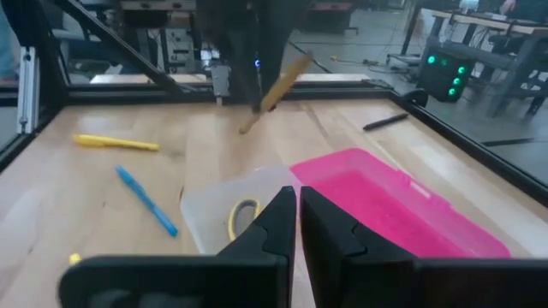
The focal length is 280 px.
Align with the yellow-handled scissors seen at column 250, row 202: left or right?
left
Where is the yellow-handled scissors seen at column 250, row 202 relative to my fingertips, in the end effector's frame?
Left 3.7 cm / down 11.5 cm / forward 19.3 cm
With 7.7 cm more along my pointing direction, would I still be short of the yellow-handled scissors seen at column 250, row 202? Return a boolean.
True
